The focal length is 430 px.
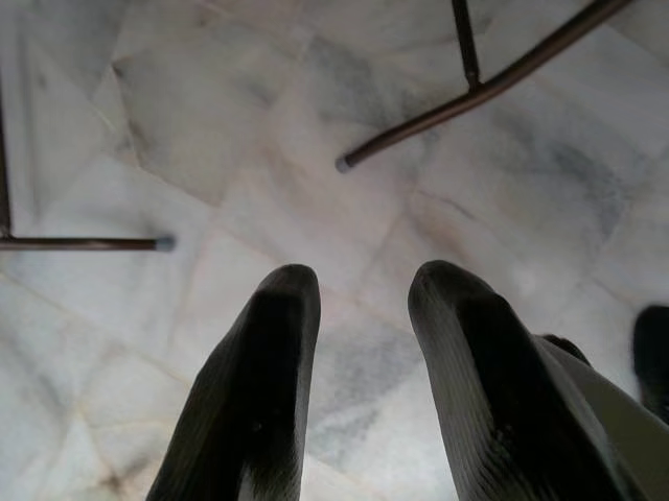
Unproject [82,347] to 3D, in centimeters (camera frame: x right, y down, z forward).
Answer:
(-46.8, 17.7, 77.4)

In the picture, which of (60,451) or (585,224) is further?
(60,451)

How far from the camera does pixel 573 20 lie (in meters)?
0.371

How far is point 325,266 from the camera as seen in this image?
0.674 m

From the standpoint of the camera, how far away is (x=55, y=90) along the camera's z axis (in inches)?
33.15

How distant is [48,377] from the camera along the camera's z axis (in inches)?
30.98

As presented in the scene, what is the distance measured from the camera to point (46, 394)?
0.786 m

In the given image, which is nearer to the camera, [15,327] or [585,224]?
[585,224]

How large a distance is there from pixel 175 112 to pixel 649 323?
2.798ft

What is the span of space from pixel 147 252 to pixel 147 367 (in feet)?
0.665

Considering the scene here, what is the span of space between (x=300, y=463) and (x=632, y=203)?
2.271 ft

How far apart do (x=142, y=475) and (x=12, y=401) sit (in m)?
0.307

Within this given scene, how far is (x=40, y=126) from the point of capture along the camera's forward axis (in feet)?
2.765

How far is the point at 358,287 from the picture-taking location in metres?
0.664

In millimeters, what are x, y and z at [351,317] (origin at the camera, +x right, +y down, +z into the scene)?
(23, 105, 664)

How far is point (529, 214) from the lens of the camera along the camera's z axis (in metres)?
0.626

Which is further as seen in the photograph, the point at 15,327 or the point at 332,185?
the point at 15,327

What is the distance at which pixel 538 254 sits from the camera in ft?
2.039

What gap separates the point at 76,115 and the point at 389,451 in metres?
0.849

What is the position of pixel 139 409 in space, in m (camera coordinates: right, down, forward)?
(-0.345, 0.278, 0.736)

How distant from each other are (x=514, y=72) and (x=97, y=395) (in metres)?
0.825
